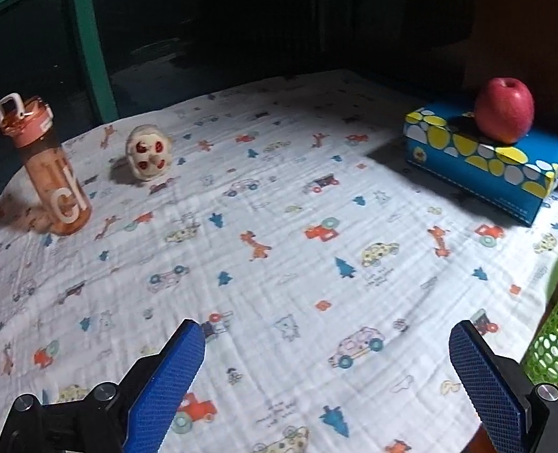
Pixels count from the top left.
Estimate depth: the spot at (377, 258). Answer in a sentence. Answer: The distance from the camera to the spot at (377, 258) is 34.5 centimeters.
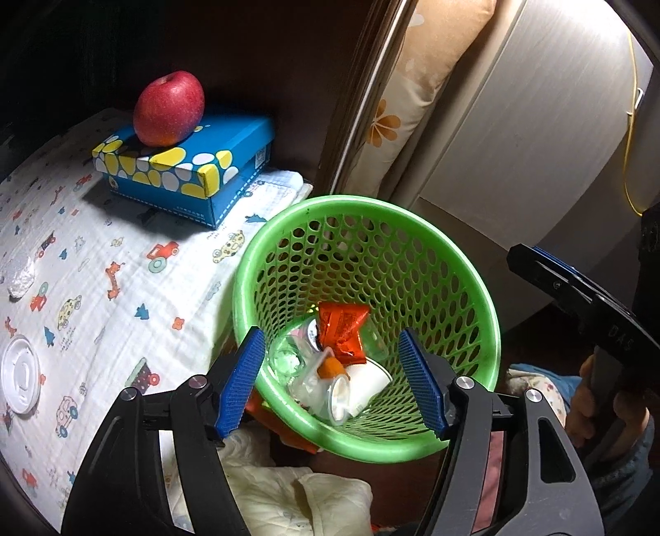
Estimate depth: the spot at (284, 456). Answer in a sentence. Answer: The distance from the camera to the spot at (284, 456) is 59.2 centimeters.
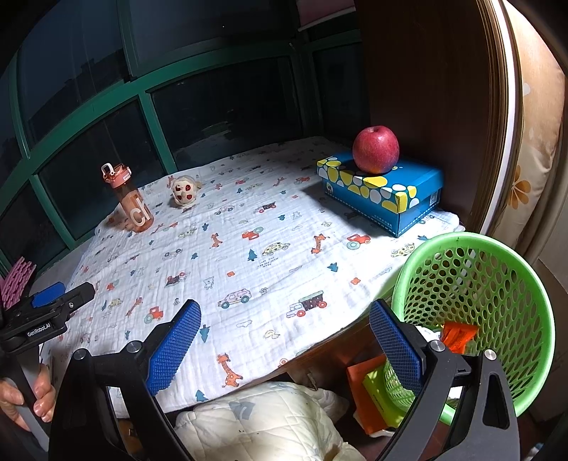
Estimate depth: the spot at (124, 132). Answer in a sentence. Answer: The distance from the camera to the spot at (124, 132) is 57.1 centimeters.
